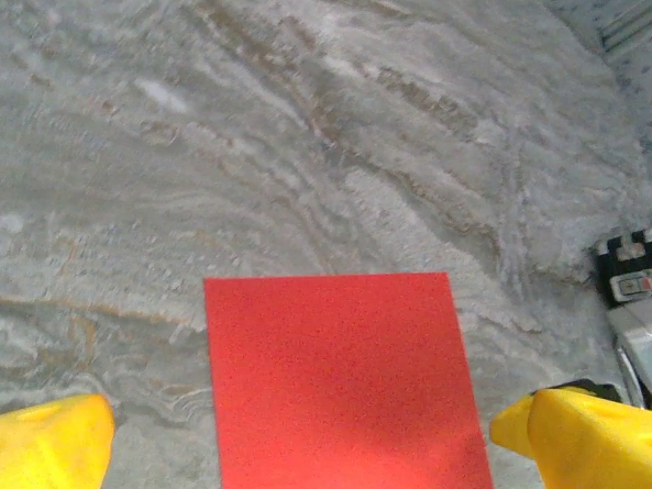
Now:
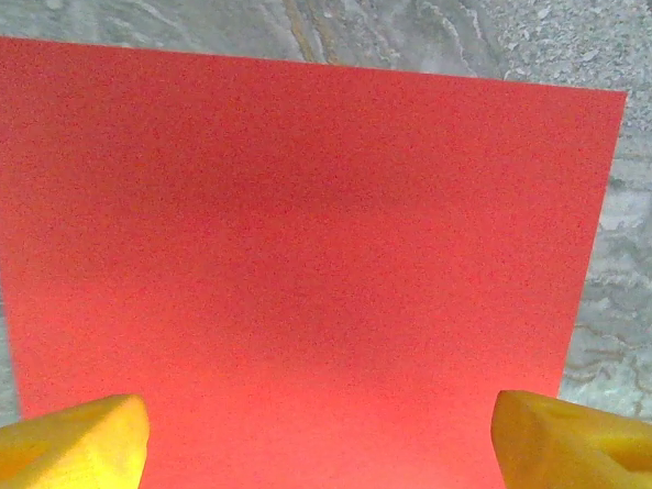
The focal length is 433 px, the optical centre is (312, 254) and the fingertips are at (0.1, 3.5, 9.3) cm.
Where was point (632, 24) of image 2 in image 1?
[437, 247]
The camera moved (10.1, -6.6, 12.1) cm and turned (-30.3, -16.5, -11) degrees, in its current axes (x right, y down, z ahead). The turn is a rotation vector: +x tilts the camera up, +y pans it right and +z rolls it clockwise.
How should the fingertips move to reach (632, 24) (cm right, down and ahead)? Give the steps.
Match in image 1: (437, 247)
Lens distortion: small, but the point shifts too little to triangulate reliably
Depth by eye ≈ 14.0 cm
Right of the camera ≈ 10.5 cm
Down from the camera ≈ -7.5 cm
Offset = (right, down, depth) − fingertips = (10.5, -7.5, 14.0) − (0.1, 3.5, 9.3) = (10.4, -11.0, 4.7) cm
If I closed now, would that point be between the fingertips? no
